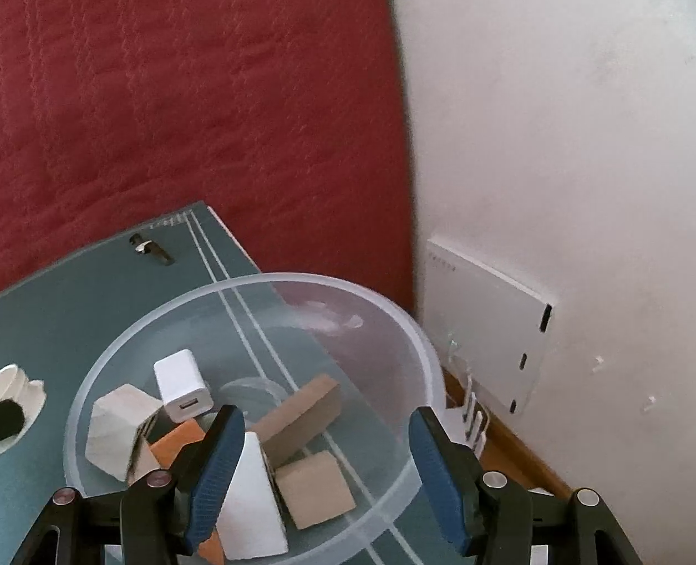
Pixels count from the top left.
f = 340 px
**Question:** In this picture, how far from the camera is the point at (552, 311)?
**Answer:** The point at (552, 311) sits about 59.4cm away.

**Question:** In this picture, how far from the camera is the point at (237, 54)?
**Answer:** The point at (237, 54) sits about 54.4cm away.

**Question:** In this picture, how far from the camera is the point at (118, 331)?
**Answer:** The point at (118, 331) sits about 27.9cm away.

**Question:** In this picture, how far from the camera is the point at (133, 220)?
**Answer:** The point at (133, 220) sits about 56.9cm away.

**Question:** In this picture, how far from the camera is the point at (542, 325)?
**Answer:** The point at (542, 325) sits about 61.7cm away.

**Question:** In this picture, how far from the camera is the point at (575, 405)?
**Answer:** The point at (575, 405) sits about 57.4cm away.

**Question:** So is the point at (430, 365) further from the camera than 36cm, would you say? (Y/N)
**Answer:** N

